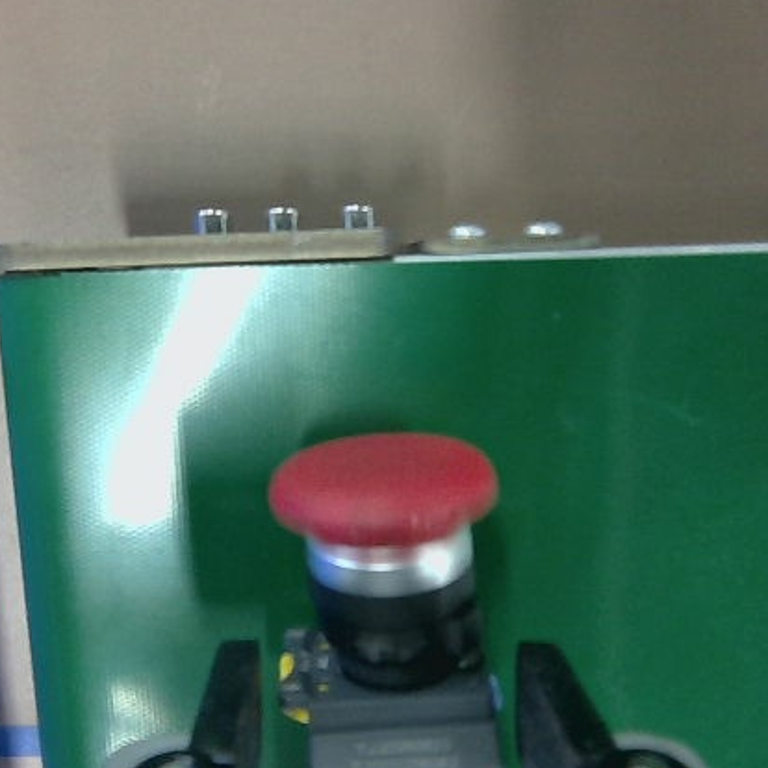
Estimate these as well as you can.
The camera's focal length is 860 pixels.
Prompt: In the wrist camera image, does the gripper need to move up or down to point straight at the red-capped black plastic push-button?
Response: up

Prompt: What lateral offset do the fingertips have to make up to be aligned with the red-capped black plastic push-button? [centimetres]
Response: left: 0.4 cm

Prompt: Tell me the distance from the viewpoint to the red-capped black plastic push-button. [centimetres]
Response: 13.5 cm

